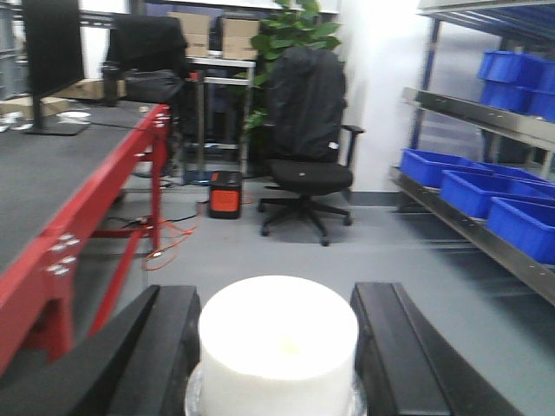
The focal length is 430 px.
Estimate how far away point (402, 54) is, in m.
3.232
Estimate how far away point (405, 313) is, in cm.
10.0
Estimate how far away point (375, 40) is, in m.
3.232
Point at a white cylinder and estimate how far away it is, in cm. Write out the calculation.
Position in the image: (277, 342)
Opposite edges: (201, 345), (355, 345)
Apparent size = 355 − 201 = 154 px
True size ≈ 3.3 cm
Distance = focal length × true size ÷ apparent size = 430 × 3.3 ÷ 154 = 9.2 cm
